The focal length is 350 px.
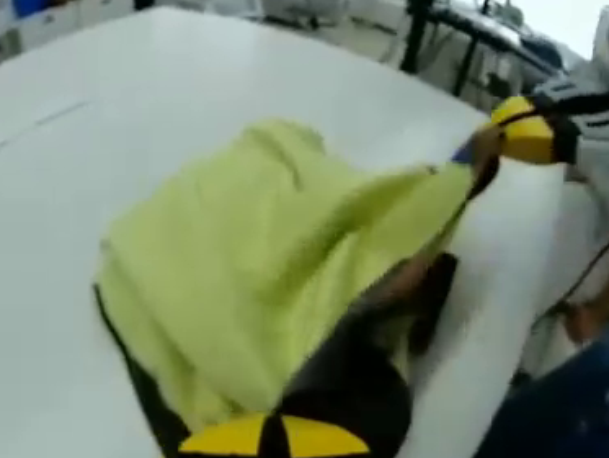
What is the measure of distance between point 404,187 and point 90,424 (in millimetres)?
236

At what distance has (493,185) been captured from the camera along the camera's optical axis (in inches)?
14.24

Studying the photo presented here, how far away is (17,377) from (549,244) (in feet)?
1.579

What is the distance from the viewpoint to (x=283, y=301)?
20.0 cm

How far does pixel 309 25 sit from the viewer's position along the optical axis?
10.165ft

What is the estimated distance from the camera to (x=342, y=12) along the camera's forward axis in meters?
2.907

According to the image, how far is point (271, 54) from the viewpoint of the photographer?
22.13 inches

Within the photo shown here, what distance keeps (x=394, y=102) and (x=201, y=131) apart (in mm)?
280

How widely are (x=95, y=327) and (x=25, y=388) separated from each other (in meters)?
0.064

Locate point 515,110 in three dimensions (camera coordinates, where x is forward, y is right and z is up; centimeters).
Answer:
(19.6, 14.4, 8.4)

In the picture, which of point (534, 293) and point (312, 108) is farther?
point (312, 108)

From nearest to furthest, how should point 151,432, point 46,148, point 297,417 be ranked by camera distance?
point 297,417
point 151,432
point 46,148

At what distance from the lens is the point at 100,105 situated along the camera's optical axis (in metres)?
0.387

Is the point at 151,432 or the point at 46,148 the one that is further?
the point at 46,148

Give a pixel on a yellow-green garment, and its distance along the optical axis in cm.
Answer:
(240, 264), 20.5 cm

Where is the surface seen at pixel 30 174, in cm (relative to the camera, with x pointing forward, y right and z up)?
(27.8, -28.4, 6.8)

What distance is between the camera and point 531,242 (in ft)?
0.994

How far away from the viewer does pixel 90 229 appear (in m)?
0.237
